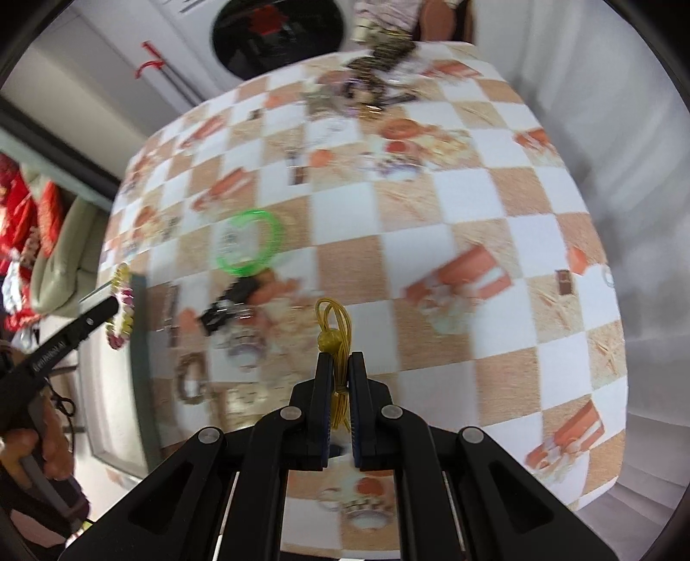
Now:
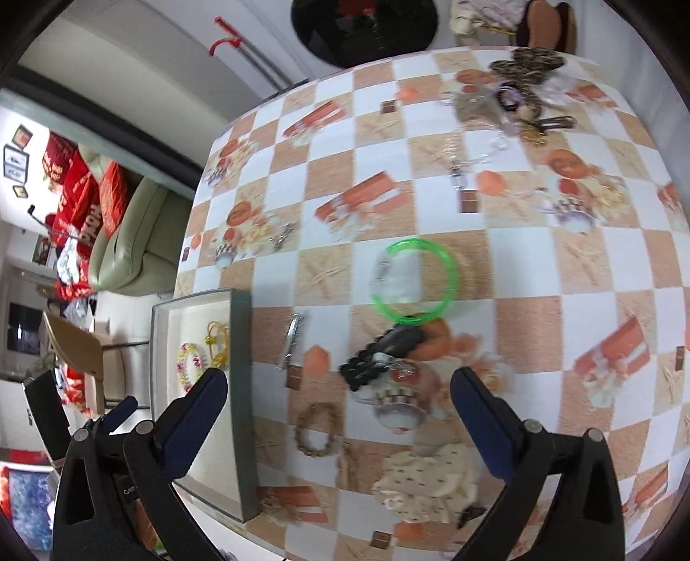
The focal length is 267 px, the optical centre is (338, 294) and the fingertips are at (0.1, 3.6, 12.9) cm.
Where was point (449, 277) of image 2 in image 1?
[275, 235]
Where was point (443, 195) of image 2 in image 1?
[279, 175]
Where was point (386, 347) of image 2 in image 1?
[229, 297]
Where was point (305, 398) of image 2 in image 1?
[182, 353]
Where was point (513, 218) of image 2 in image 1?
[335, 180]
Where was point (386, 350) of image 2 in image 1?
[229, 298]
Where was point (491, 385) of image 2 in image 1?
[316, 318]
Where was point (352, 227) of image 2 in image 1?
[214, 212]
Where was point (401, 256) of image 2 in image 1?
[243, 227]
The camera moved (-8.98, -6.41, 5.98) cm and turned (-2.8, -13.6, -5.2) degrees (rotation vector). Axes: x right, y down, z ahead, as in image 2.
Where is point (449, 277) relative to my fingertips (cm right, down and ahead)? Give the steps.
Match in image 1: (275, 235)
Lens distortion: too large to triangulate
Estimated depth ~ 21.9 cm
Right of the camera ~ 9.8 cm
Down from the camera ~ -1.5 cm
Offset = (right, down, depth) - fingertips = (9.8, -1.5, 21.9) - (0.1, 3.6, 12.9) = (9.7, -5.1, 9.0) cm
Between the fingers? no
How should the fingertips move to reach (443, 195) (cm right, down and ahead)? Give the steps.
Match in image 1: (279, 175)
Lens distortion: too large to triangulate
Estimated depth ~ 23.4 cm
Right of the camera ~ 10.3 cm
Down from the camera ~ -9.7 cm
Offset = (right, down, depth) - fingertips = (10.3, -9.7, 23.4) - (0.1, 3.6, 12.9) = (10.2, -13.3, 10.5) cm
Between the fingers? no
